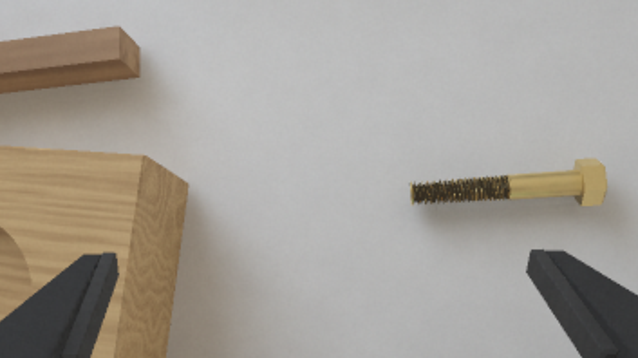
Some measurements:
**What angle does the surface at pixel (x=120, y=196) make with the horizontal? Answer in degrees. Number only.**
0

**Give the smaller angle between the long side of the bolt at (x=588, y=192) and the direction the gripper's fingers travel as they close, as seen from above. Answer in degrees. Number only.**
1

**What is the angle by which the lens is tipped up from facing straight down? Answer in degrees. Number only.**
14

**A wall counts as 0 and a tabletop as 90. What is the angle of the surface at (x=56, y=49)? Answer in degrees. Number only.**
90

